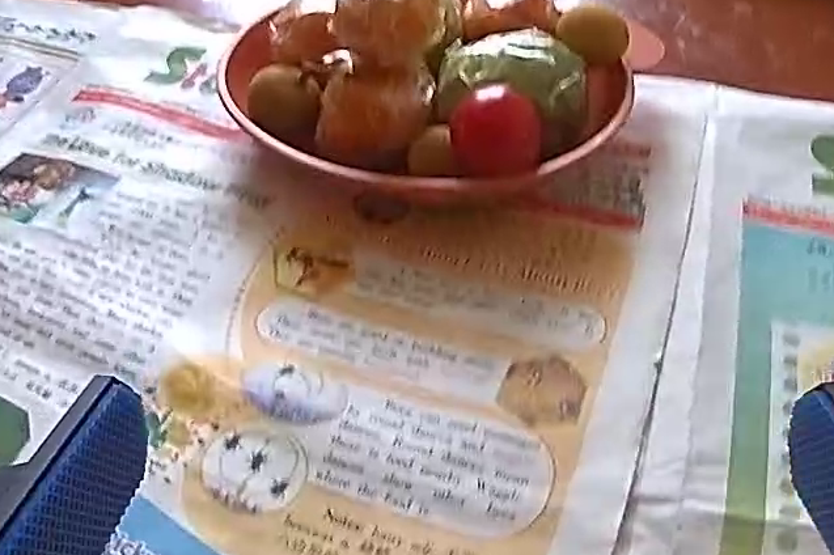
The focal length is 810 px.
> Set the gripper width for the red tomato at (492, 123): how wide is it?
2.8 cm
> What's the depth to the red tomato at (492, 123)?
24.5 cm
